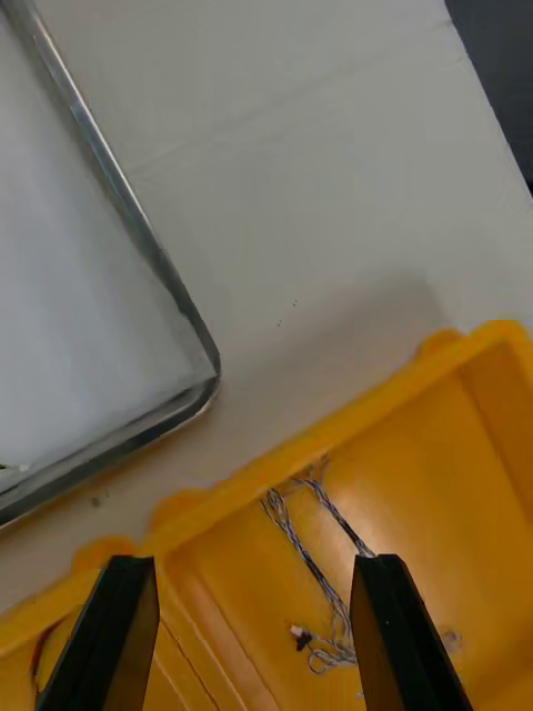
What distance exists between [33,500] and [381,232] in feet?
1.047

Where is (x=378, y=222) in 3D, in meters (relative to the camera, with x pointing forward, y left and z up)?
(0.356, -0.099, 0.108)

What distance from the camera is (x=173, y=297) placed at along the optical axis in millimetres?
290

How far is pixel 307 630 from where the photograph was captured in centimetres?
34.2

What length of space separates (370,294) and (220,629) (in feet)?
0.930

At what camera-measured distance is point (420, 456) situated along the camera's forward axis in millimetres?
365

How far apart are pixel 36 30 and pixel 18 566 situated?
36.4cm

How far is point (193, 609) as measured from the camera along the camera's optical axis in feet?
1.041

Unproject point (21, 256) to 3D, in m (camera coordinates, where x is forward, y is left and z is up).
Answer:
(0.294, 0.159, 0.067)

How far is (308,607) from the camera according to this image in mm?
343

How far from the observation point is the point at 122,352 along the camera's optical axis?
1.018 ft

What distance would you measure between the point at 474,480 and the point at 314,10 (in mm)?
407

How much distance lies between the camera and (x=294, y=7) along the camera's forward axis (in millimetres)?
338

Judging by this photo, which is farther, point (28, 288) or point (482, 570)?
point (482, 570)

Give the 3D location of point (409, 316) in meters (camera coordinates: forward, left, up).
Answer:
(0.363, -0.126, 0.032)

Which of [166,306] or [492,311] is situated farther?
[492,311]

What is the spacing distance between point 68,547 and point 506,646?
1.260 ft

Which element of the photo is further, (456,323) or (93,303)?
(456,323)

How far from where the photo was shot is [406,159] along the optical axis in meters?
0.361

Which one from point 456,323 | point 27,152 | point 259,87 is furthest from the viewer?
point 456,323

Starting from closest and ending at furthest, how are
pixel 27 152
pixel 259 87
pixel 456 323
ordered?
pixel 27 152 → pixel 259 87 → pixel 456 323

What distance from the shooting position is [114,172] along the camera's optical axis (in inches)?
11.16

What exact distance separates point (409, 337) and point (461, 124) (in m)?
0.190
